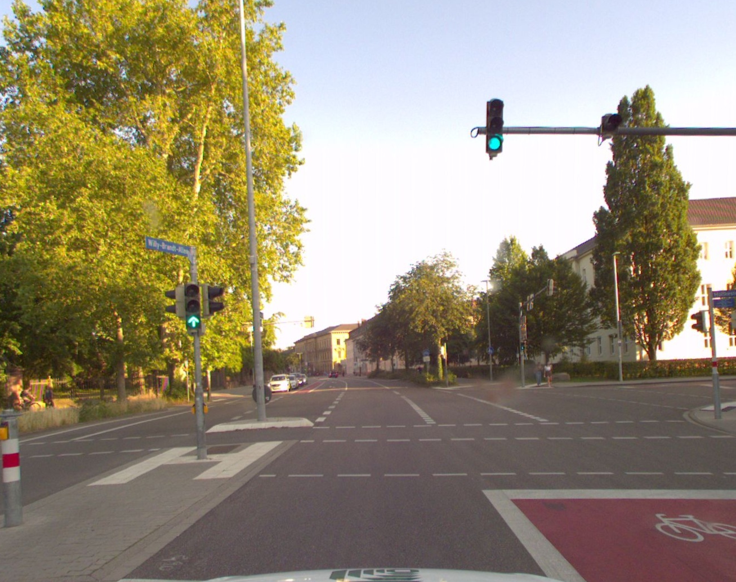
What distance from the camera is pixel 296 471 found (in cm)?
803

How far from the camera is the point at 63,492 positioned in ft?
25.1

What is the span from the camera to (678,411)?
17.7 meters

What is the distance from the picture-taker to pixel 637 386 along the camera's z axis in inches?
1161

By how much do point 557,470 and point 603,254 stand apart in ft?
128

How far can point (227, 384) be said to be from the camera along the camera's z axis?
65445 mm

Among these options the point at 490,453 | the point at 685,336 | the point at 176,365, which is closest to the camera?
the point at 490,453

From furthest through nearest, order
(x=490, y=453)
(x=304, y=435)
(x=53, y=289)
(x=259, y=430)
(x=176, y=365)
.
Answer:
(x=176, y=365)
(x=53, y=289)
(x=259, y=430)
(x=304, y=435)
(x=490, y=453)

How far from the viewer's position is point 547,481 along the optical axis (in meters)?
7.04

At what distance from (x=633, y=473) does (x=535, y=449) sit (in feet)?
7.94

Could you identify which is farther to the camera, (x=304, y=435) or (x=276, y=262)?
(x=276, y=262)

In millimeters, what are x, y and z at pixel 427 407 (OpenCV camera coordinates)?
(2375, 4600, 21464)

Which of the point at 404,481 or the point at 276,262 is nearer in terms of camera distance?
the point at 404,481

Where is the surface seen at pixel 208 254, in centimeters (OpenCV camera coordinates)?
(-869, -187, 3023)

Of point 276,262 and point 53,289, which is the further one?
point 276,262

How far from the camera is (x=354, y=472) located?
7.84 metres

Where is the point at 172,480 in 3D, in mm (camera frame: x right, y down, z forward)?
(-2899, 2769, 7802)

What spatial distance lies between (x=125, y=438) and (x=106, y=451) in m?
2.78

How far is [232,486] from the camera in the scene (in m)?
7.17

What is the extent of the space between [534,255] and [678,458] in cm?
4120

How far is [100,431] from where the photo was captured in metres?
17.9

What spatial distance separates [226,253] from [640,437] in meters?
31.0

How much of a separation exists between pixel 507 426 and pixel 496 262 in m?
44.1
